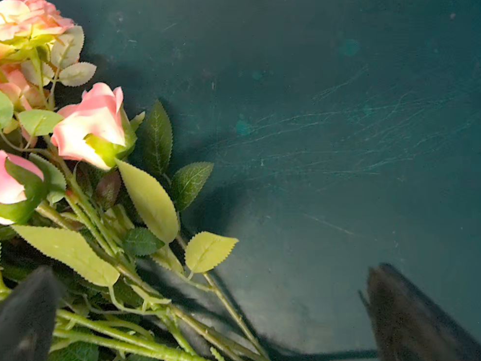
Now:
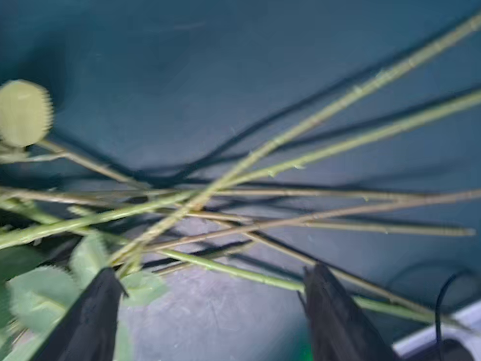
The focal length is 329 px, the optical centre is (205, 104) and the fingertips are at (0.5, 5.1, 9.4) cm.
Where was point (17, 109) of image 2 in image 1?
[207, 244]
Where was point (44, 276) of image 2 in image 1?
out of view
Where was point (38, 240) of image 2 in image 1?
out of view
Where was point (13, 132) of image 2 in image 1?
[194, 259]
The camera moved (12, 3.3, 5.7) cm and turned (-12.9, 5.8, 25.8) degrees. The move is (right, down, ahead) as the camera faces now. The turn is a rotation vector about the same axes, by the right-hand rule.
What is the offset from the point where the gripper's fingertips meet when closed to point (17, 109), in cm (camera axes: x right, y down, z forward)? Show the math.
In image 1: (207, 244)
Lens distortion: small
Corrected for the turn = (207, 244) rotated by (12.9, -5.8, -25.8) degrees = (217, 158)
Disparity in x = 217 - 17 = 200 px
Pixels from centre = 217 - 205 = 12 px
Depth = (focal length × move right - pixels from centre × move ahead) / disparity = (329 × 12 - 12 × 5.7) / 200 = (3948 - 68.4) / 200 = 3879.6 / 200 = 19.4 cm
Right of the camera = (x - centre x) × depth / focal length = (17 - 205) × 19.4 / 329 = -11.1 cm
Down from the camera = (y - centre y) × depth / focal length = (109 - 104) × 19.4 / 329 = 0.3 cm
Offset = (right, down, depth) - fingertips = (-11.1, 0.3, 19.4) - (0.5, 5.1, 9.4) = (-11.6, -4.8, 10.0) cm
Between the fingers? no
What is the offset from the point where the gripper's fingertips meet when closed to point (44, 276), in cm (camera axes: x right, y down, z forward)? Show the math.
In image 1: out of view, so can't triangulate
Depth by eye ≈ 19.0 cm
Right of the camera ≈ -9.3 cm
Down from the camera ≈ 9.3 cm
Offset = (right, down, depth) - fingertips = (-9.3, 9.3, 19.0) - (0.5, 5.1, 9.4) = (-9.8, 4.2, 9.6) cm
Between the fingers? no
